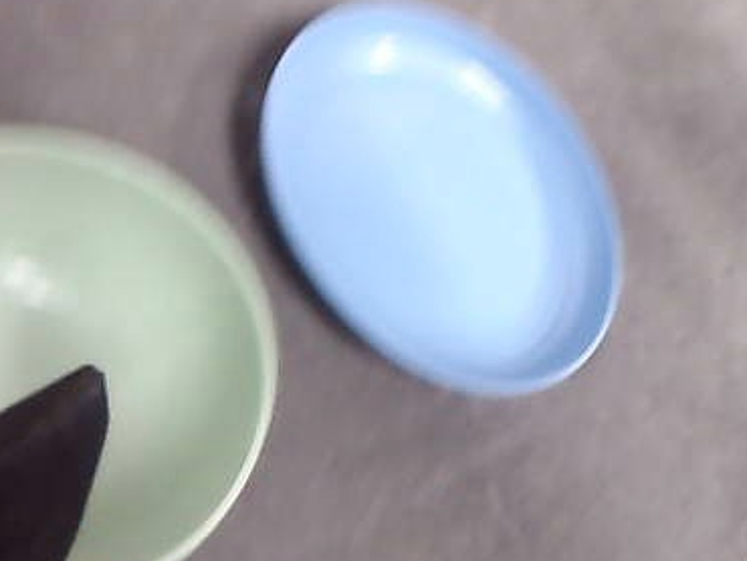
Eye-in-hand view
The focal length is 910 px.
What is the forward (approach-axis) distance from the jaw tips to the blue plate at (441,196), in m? 0.308 meters
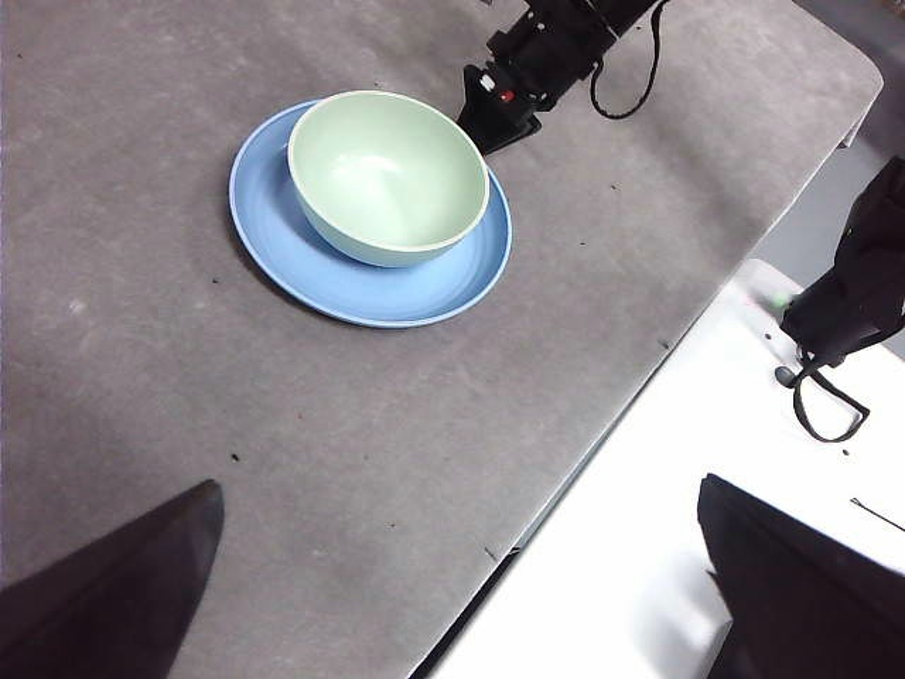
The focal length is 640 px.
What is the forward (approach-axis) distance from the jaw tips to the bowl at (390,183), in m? 0.407 meters
